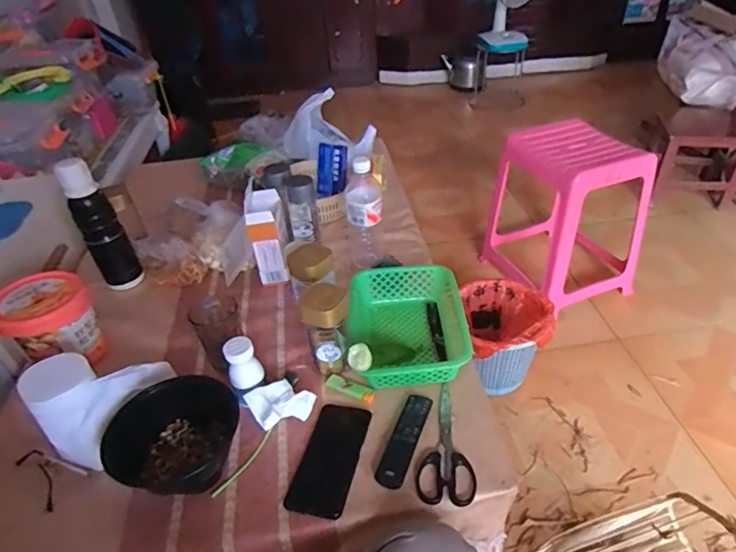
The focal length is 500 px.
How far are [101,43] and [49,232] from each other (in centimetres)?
88.3

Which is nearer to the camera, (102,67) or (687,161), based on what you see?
(102,67)

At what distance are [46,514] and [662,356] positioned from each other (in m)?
1.375

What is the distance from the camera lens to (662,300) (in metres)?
1.422

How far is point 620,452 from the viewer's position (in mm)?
1088

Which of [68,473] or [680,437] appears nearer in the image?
[68,473]

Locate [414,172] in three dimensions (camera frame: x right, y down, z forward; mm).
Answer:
(203, -437, 2118)

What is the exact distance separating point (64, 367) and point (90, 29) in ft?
4.638

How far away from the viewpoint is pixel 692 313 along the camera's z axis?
4.527 feet

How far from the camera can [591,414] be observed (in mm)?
1180

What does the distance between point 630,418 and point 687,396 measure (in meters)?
0.178

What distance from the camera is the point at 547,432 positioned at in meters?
1.146

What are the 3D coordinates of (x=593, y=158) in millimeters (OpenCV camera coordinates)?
(593, -308, 1287)

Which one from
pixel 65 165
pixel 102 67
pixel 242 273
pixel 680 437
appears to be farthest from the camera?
pixel 102 67

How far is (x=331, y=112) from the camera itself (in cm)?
270.4

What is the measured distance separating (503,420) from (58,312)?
0.952 m

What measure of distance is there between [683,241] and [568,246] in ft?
1.952

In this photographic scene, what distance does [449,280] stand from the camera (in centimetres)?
87.3

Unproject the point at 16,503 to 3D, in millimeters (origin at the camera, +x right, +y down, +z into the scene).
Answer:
(-450, 293, 646)

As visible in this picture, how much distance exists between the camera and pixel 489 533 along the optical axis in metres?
0.650

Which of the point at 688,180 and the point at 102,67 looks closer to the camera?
the point at 102,67

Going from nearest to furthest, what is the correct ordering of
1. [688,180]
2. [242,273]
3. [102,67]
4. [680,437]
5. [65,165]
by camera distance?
[65,165] → [242,273] → [680,437] → [102,67] → [688,180]

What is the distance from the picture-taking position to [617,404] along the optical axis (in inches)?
47.09
